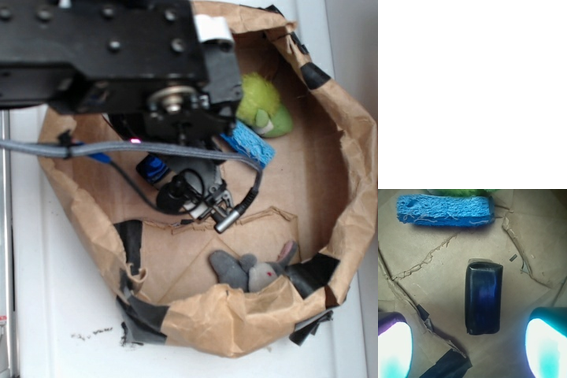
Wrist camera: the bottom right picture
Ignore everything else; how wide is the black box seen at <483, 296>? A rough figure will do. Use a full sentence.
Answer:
The real width of the black box seen at <483, 296> is roughly 2 centimetres.
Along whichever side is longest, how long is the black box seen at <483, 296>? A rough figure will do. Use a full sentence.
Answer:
Taking its longest dimension, the black box seen at <483, 296> measures about 5 centimetres.
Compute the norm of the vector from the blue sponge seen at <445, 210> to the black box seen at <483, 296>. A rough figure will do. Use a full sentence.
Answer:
Measured in 3D, the distance from the blue sponge seen at <445, 210> to the black box seen at <483, 296> is 6 centimetres.
